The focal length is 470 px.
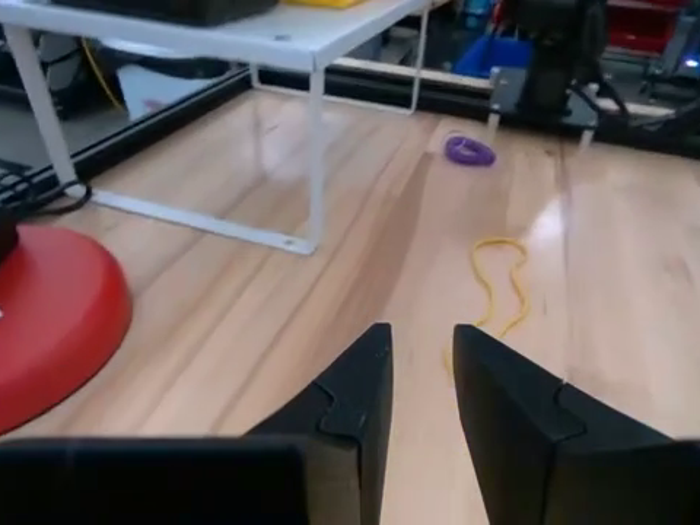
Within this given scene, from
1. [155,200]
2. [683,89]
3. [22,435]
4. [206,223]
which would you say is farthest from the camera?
[683,89]

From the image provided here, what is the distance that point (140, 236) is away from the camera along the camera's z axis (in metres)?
0.35

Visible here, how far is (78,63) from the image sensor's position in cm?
238.0

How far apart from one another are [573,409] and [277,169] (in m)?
0.40

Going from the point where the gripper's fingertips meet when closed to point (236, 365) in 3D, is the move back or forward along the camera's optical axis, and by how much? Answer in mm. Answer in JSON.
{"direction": "forward", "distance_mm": 147}

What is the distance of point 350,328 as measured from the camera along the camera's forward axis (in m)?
0.28

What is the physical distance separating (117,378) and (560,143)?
491 millimetres

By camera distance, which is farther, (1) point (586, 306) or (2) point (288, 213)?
(2) point (288, 213)

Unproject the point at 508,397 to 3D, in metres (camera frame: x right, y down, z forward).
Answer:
(0.024, 0.020, 0.069)

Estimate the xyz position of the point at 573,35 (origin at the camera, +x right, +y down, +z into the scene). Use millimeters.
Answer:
(233, -236, 475)

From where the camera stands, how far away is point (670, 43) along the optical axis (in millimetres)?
2985

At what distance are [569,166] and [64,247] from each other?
446 mm

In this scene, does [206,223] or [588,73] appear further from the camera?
[588,73]

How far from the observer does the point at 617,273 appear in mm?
332

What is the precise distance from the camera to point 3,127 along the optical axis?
2461 millimetres

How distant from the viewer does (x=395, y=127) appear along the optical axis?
53.7cm

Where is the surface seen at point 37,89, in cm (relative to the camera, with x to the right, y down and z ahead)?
(-21.7, -12.0, 34.2)

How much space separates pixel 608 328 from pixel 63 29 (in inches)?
14.98

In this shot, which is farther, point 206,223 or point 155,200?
point 155,200

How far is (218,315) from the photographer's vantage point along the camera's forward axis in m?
0.28

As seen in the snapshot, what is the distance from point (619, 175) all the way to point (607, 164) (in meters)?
0.02

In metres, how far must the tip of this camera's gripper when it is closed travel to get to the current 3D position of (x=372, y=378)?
0.03

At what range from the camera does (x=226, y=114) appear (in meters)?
0.54

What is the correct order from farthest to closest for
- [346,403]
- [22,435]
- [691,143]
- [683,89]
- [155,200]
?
[683,89] → [691,143] → [155,200] → [22,435] → [346,403]

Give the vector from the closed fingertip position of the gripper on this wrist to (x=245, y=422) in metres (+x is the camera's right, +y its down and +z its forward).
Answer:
(-0.067, 0.056, 0.120)

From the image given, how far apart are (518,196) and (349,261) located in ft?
0.61

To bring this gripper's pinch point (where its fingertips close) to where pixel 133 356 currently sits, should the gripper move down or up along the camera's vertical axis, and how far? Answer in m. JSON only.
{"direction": "down", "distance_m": 0.030}
